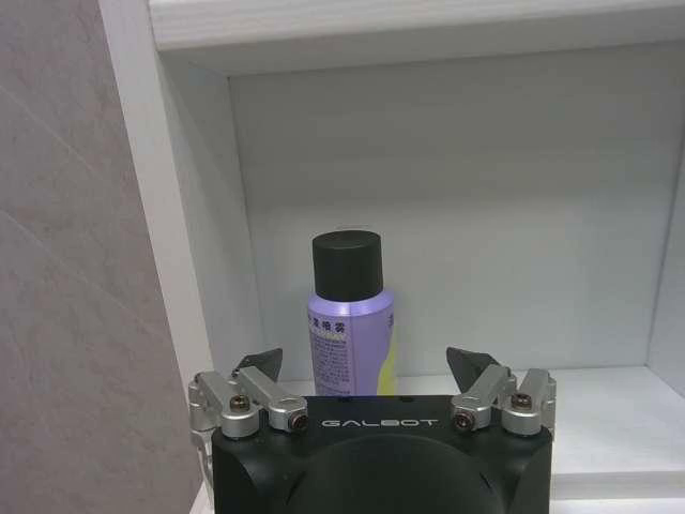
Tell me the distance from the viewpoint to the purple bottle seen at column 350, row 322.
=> 0.198 metres
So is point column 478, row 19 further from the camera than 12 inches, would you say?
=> no
